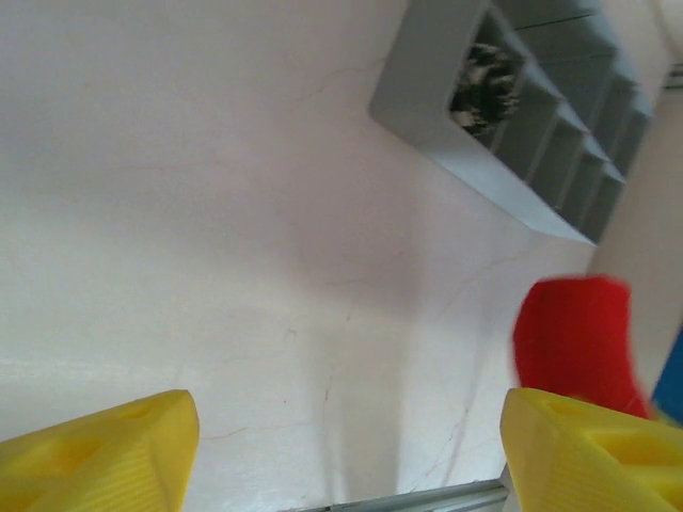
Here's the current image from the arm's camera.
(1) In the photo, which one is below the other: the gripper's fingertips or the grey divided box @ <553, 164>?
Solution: The gripper's fingertips.
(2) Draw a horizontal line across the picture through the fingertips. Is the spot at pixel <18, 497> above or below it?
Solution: Below.
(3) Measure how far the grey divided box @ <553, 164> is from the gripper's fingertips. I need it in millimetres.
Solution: About 375 mm.
